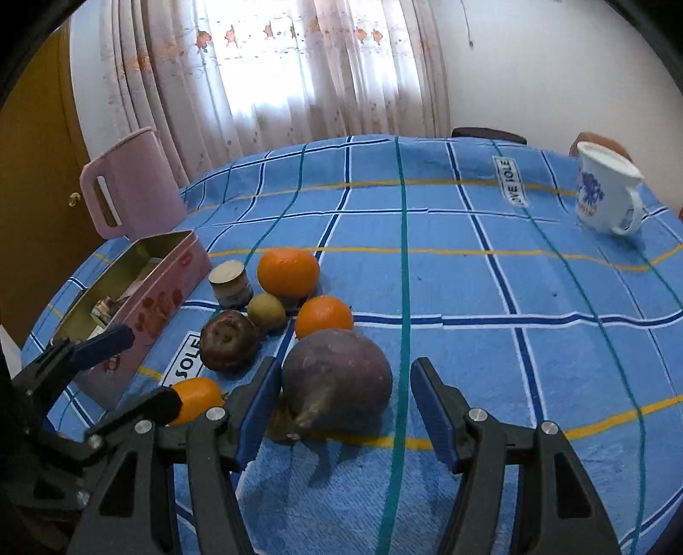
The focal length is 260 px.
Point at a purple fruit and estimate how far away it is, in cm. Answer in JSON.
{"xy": [337, 380], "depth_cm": 9.4}
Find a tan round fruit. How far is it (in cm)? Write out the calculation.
Location: (264, 309)
Endpoints: (260, 294), (272, 330)
Apparent span = √((272 - 260)² + (330 - 294)²) = 38 px
True span ≈ 2.6 cm
Depth = focal length × true span / apparent span = 260 × 2.6 / 38 = 17.8 cm
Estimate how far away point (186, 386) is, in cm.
11.8
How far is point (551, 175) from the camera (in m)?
0.258
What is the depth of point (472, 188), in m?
0.294
